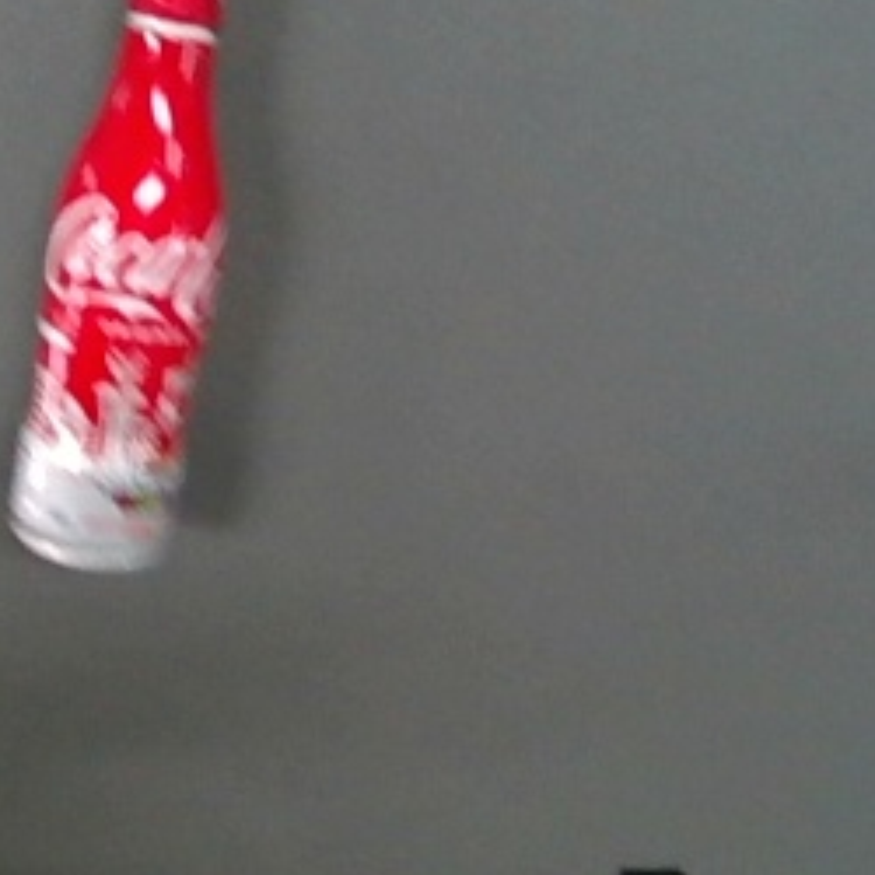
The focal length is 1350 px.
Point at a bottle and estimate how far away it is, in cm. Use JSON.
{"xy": [138, 239], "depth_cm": 39.8}
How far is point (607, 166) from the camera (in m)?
0.43
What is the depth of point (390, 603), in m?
0.47
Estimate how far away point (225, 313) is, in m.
0.45
